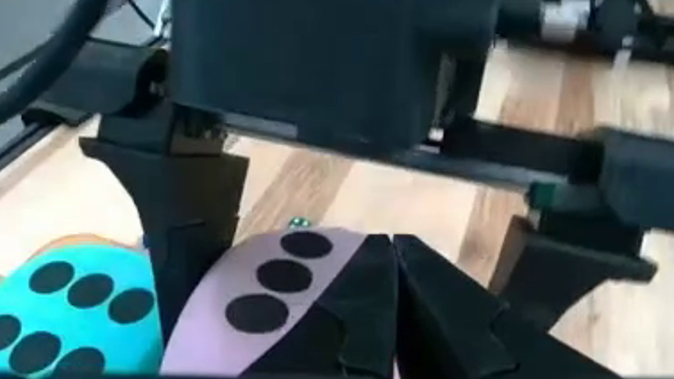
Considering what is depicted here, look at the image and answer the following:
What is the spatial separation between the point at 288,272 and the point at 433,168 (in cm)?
5.4

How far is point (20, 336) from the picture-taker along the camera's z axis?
0.213m

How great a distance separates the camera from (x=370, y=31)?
0.286 feet

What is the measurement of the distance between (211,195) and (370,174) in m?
0.233

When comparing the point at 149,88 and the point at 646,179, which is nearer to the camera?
the point at 646,179

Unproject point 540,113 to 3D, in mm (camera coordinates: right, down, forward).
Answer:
(164, -62, 466)

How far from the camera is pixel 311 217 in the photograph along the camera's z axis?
1.229ft

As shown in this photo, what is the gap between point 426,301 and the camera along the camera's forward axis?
78 mm

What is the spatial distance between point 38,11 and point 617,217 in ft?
9.632

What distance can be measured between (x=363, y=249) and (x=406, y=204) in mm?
288

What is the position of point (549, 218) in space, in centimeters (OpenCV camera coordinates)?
(5.1, 0.7, 13.9)

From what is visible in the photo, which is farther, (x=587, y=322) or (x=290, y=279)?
(x=587, y=322)

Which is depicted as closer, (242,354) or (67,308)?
(242,354)

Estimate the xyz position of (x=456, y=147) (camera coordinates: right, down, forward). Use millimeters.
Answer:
(32, -11, 156)

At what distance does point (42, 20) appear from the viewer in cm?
250.5

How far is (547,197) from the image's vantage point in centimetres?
14.2

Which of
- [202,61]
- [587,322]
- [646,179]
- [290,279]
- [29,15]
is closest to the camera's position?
[202,61]

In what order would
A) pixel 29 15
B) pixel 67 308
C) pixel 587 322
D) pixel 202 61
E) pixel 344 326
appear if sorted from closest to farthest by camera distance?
pixel 344 326, pixel 202 61, pixel 67 308, pixel 587 322, pixel 29 15

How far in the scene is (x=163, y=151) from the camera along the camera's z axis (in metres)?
0.161

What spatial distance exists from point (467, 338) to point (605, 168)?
0.258 ft

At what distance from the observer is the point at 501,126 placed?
154 millimetres

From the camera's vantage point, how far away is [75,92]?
0.158m

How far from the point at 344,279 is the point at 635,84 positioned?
0.500 meters
